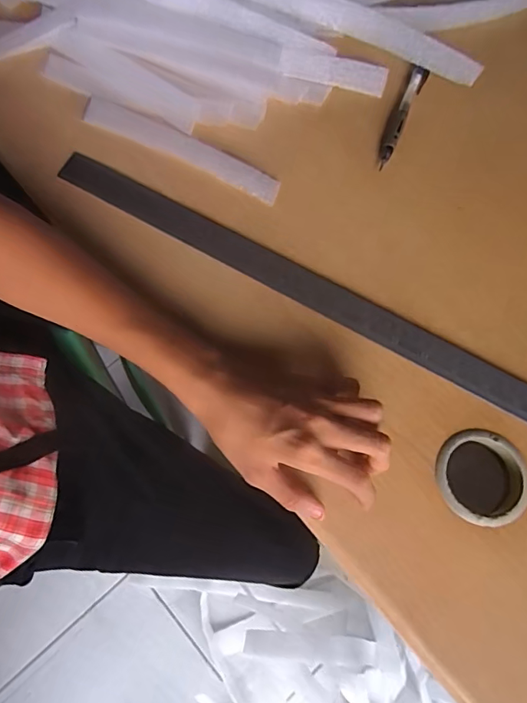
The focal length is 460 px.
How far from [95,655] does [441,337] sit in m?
0.979

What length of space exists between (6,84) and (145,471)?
0.427 metres

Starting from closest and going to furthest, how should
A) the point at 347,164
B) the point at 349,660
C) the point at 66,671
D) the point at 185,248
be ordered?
the point at 185,248 < the point at 347,164 < the point at 349,660 < the point at 66,671

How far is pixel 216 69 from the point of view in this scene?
0.420 m

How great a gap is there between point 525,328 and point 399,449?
0.150 m

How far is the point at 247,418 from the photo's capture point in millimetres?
316

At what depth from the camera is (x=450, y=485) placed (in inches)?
14.11

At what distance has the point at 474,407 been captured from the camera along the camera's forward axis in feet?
1.226

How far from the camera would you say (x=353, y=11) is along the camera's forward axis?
1.450ft

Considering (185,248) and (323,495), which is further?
(185,248)

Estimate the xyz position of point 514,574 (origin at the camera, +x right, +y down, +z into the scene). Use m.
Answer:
(0.174, 0.156, 0.344)

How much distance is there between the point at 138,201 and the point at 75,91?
13.5 centimetres

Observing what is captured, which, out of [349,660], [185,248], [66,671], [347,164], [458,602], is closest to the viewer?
[458,602]

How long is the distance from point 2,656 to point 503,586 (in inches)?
40.13

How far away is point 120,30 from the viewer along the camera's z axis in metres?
0.412

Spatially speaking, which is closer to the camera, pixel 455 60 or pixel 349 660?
pixel 455 60

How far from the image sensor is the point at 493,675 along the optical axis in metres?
0.321

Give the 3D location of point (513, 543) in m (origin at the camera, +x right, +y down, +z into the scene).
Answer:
(0.176, 0.137, 0.350)

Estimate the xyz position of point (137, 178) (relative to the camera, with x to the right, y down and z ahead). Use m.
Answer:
(-0.115, -0.155, 0.406)

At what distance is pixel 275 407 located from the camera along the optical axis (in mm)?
319

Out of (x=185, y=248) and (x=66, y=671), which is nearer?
(x=185, y=248)

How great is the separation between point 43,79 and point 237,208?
235 mm

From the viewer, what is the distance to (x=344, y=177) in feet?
1.400
